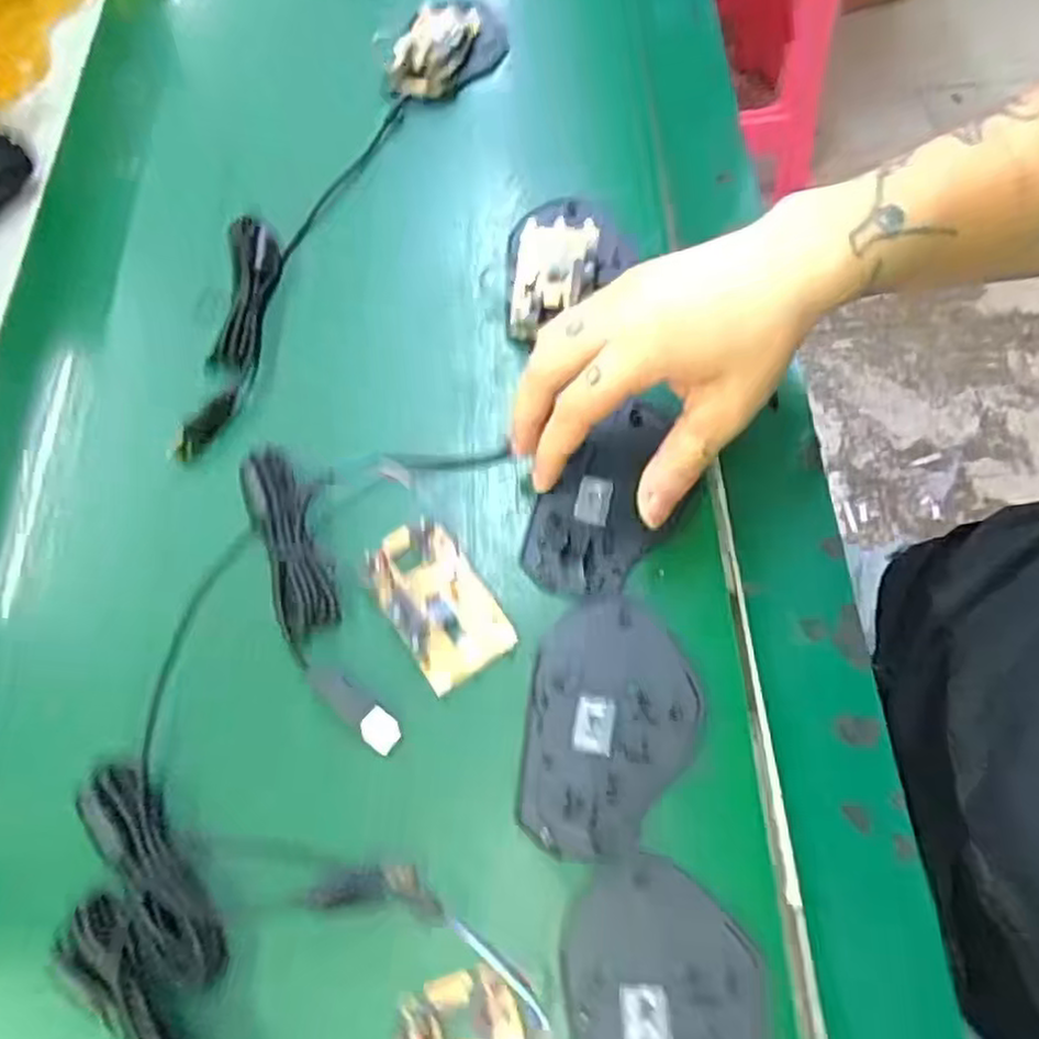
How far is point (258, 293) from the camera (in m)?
0.450
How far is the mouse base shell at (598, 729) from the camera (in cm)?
33.9
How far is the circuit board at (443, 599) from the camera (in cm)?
36.1
